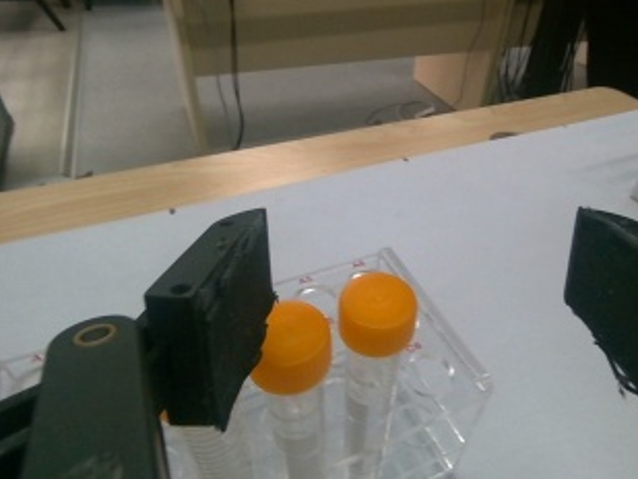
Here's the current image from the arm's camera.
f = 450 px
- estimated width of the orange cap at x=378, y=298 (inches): 0.8
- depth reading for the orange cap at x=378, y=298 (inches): 4.6
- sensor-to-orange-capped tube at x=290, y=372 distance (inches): 4.0
